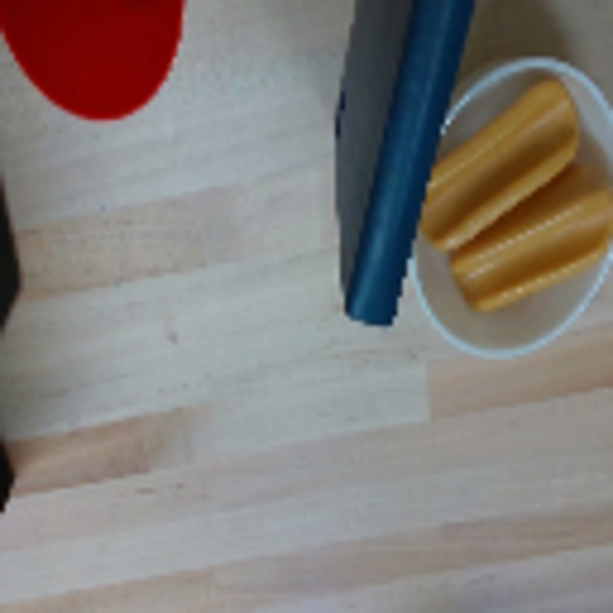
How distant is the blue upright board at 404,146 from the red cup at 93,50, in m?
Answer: 0.139 m
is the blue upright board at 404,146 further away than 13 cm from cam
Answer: yes
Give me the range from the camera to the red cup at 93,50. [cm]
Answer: 24.6 cm
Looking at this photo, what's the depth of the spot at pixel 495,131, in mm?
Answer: 311 mm
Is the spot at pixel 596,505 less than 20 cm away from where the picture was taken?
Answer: no
